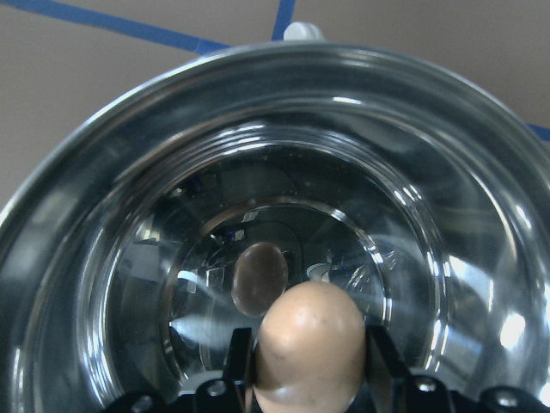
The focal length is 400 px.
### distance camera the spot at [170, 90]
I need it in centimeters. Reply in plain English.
Relative to the camera, the spot at [170, 90] sits at a depth of 13.5 centimeters.

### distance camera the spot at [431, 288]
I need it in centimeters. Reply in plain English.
Seen from the camera, the spot at [431, 288] lies at a depth of 23.2 centimeters.

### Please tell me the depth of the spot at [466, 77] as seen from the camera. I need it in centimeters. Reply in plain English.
The camera is separated from the spot at [466, 77] by 29.1 centimeters.

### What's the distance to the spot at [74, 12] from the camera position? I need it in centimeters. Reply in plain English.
Relative to the camera, the spot at [74, 12] sits at a depth of 24.1 centimeters.

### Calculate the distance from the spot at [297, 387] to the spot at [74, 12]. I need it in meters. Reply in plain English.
Taking depth into account, the spot at [297, 387] and the spot at [74, 12] are 0.246 meters apart.

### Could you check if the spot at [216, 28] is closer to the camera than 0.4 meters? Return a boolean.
True

